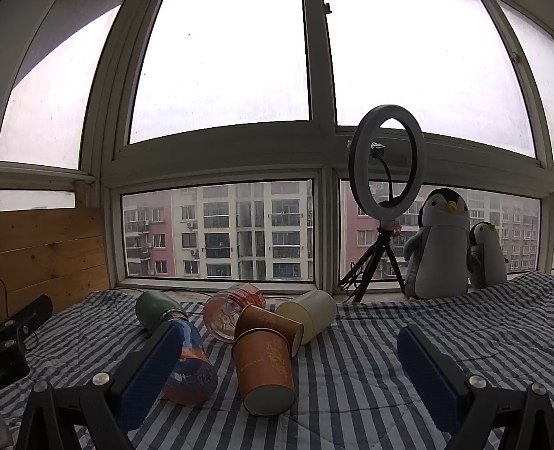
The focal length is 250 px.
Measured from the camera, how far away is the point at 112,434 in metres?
0.038

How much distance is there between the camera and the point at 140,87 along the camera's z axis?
0.719 metres

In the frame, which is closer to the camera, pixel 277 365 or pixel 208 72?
pixel 277 365

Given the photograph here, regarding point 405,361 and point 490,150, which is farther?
point 490,150

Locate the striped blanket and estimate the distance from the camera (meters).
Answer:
(370, 419), 0.191 meters

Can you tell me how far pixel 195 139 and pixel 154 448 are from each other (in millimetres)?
703

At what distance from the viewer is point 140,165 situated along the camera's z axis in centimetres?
69.8

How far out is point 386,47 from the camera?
0.639 metres

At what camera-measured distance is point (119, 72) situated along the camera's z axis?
690mm

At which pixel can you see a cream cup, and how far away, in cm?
[312,312], 37.6 cm

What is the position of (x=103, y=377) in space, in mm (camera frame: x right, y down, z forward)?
(-60, 49, 60)

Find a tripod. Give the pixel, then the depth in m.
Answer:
(387, 163), 0.596 m

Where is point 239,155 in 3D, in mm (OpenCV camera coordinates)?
(-100, -187, 663)

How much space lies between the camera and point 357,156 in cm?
44.0

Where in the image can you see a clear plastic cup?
(228, 313)

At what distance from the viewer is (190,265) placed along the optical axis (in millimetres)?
764

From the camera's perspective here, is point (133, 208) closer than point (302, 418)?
No

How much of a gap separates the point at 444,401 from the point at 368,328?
400mm

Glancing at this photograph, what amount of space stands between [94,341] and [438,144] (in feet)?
3.053

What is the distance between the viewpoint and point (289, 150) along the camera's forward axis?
646 millimetres

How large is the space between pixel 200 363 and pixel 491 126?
105.8 centimetres
